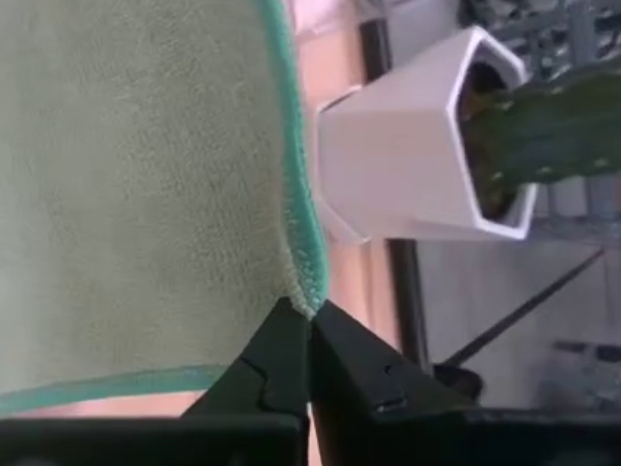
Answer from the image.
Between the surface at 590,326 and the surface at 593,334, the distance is 0.08 m.
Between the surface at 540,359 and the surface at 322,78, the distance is 3.34 m.
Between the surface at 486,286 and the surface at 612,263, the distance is 2.05 m.
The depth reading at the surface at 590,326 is 3.97 m.
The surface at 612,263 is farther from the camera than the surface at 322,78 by 3.81 m.
